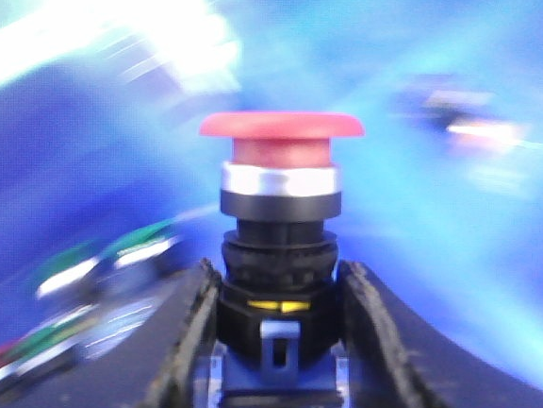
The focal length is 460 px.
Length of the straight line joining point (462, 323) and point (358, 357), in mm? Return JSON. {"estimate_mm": 121}
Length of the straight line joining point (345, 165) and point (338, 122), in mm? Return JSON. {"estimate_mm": 156}
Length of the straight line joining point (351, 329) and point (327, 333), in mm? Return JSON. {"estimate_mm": 12}
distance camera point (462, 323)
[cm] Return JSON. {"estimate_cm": 18.6}
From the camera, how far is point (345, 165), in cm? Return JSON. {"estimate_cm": 25.3}
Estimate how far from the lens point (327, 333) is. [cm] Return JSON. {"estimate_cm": 10.0}
